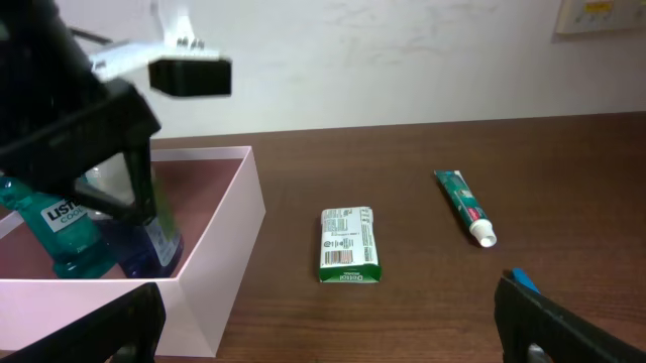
Prompt: If the camera were level and pointing due north, would the teal toothpaste tube near [449, 176] be toward the west or east? Return JSON.
Response: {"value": "east"}

Prompt: Approaching the teal toothpaste tube near [449, 176] to sweep it apart from the green soap packet near [348, 247]: come at it from the left or right, in camera terms? Return JSON.
Response: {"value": "left"}

Prompt: Slicing the image top to bottom at a point between the green soap packet near [348, 247] and the bottle near [57, 220], would the bottle near [57, 220] be in the left or right half? Return JSON.
Response: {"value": "left"}

